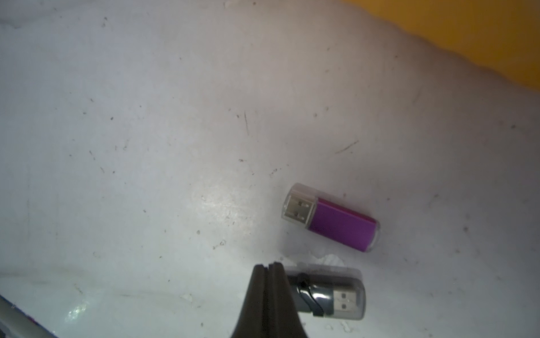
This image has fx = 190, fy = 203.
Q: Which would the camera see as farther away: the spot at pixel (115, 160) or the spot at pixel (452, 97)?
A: The spot at pixel (115, 160)
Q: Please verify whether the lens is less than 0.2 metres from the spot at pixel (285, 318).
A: Yes
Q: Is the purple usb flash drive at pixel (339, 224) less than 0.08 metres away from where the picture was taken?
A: No
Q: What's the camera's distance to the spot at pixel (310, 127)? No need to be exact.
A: Around 0.10 metres
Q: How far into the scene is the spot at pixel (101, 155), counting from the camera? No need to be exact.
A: Around 0.13 metres
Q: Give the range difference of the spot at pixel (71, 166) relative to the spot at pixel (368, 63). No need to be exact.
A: Around 0.04 metres
